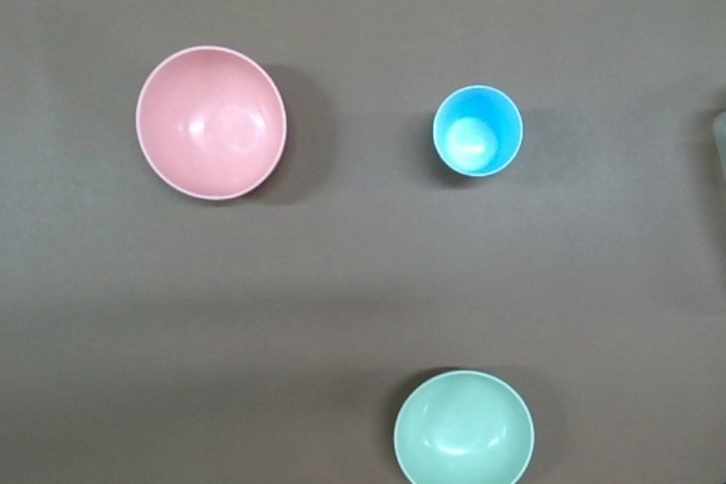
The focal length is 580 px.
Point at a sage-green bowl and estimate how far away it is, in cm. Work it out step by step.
Location: (463, 436)
Edges: (393, 438), (534, 438)
Size in the image = 534 - 393 = 141 px
Actual size: about 14.3 cm
Depth = focal length * actual size / size in the image = 580 * 14.3 / 141 = 58.8 cm
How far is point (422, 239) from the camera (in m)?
0.584
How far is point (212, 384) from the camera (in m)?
0.601
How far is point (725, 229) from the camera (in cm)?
58.6
